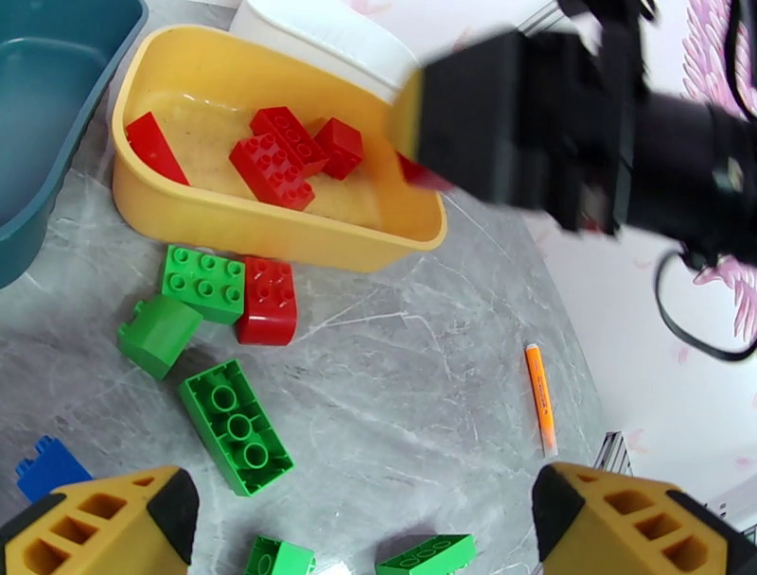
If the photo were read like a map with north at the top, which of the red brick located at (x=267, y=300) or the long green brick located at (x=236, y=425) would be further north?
the red brick
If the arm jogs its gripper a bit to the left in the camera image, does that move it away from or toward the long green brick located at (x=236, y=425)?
toward
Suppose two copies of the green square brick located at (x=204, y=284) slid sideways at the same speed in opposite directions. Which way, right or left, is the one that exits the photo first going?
left
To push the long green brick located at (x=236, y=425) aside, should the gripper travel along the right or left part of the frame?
left
